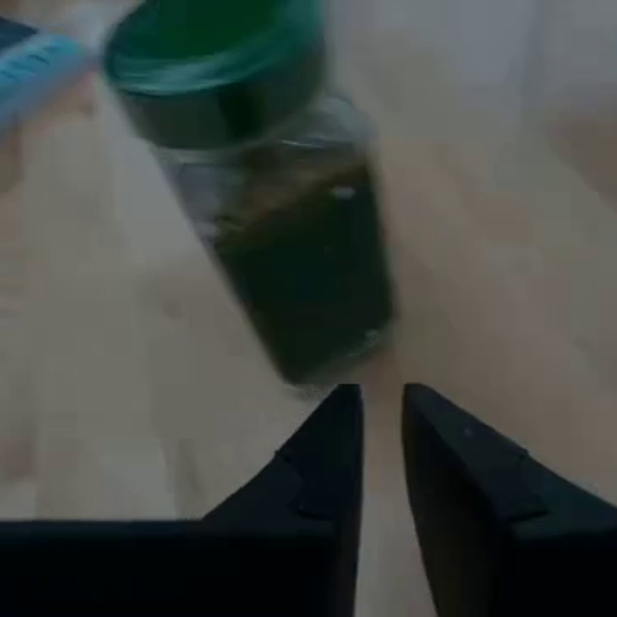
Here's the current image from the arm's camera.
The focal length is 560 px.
Is the green lid sitting left or right of the fingertips?
Answer:
left
How far ahead of the fingertips is the green lid, measured along the gripper's pointing direction? Give it in cm.
Answer:
approximately 1.0 cm
In its own camera frame, must the tool tip rise or drop to point straight at the green lid?
Answer:
up
